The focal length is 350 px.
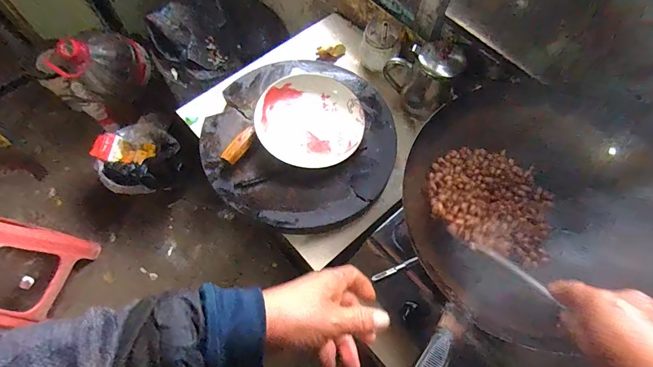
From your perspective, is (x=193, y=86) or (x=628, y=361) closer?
(x=628, y=361)

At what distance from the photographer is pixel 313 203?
618mm

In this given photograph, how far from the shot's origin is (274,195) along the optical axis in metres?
0.622

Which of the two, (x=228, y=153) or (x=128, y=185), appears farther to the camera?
(x=128, y=185)

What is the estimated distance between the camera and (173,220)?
1.418m

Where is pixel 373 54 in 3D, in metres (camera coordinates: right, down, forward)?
(0.100, -0.275, 0.752)

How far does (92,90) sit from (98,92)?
2.6cm

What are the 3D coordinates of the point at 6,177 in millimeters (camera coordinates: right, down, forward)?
(-1336, -24, 1471)

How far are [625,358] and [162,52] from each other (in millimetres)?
1261

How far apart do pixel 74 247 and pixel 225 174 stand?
102.8cm

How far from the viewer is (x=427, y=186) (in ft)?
1.824

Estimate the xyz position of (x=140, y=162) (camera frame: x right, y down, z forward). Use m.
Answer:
(-0.678, -0.075, 1.284)

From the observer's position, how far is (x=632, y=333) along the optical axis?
0.270 metres

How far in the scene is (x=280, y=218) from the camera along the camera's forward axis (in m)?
0.607

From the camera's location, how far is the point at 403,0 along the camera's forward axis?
0.715 meters

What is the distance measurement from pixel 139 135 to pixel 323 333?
1217mm

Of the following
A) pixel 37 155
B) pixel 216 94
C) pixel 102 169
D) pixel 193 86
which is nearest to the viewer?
pixel 216 94

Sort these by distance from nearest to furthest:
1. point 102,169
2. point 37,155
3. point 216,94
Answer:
1. point 216,94
2. point 102,169
3. point 37,155

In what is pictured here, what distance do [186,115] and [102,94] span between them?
946mm

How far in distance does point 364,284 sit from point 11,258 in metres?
1.552

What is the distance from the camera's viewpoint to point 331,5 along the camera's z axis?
2.878 feet

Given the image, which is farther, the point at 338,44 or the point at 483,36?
the point at 338,44

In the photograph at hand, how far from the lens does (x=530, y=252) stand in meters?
0.550
